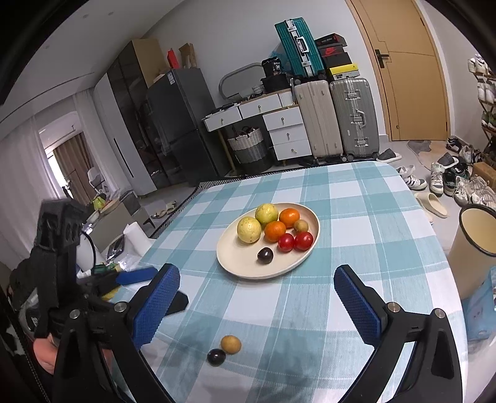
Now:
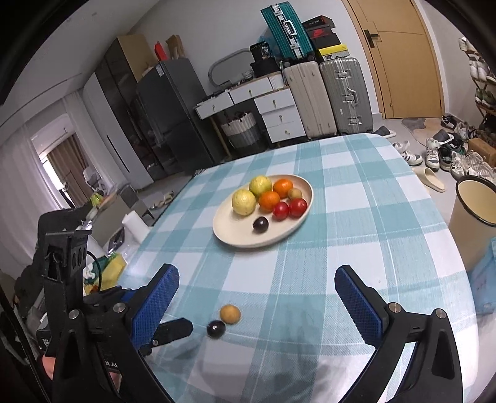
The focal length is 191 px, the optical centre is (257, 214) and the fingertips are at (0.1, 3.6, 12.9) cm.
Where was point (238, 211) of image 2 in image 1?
[243, 238]
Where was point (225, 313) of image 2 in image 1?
[226, 343]
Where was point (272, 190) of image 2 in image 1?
[279, 220]
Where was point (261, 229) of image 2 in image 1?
[265, 260]
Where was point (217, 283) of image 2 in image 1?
[218, 311]
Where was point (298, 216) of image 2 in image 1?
[304, 250]
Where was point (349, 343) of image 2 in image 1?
[344, 377]
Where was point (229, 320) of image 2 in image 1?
[230, 350]
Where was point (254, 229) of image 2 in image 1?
[258, 259]
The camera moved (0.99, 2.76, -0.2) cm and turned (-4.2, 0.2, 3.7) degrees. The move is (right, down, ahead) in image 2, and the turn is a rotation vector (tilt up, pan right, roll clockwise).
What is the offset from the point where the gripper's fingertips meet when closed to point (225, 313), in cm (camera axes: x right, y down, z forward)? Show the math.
Same point in image 1: (226, 343)
Lens distortion: too large to triangulate
Depth ≈ 20.7 cm
Right of the camera ≈ -3.9 cm
Down from the camera ≈ 12.0 cm
Offset = (right, down, depth) - fingertips = (-3.9, 12.0, 20.7) - (0.1, 3.6, 12.9) = (-4.0, 8.4, 7.8) cm
Between the fingers? no
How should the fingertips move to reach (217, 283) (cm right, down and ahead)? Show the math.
Same point in image 1: (218, 311)
Lens distortion: too large to triangulate
Depth ≈ 27.6 cm
Right of the camera ≈ -6.2 cm
Down from the camera ≈ 10.6 cm
Offset = (right, down, depth) - fingertips = (-6.2, 10.6, 27.6) - (0.1, 3.6, 12.9) = (-6.3, 7.0, 14.7) cm
Between the fingers? no
